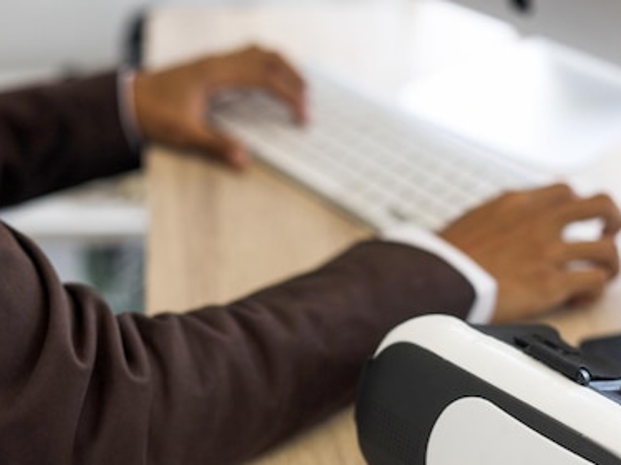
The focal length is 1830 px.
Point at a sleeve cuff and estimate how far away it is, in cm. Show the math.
Position in the image: (455, 261)
Edges: (397, 225), (493, 303)
Span in the image = √((493 − 397)² + (303 − 225)²) = 124 px
Real span ≈ 6.9 cm
Distance = focal length × real span / span in the image = 1830 × 6.9 / 124 = 101.8 cm
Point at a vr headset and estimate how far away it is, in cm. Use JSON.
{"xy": [562, 462], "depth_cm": 82.9}
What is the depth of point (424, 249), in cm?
102.6
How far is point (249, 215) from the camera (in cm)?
116.5
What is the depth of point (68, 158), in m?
1.260
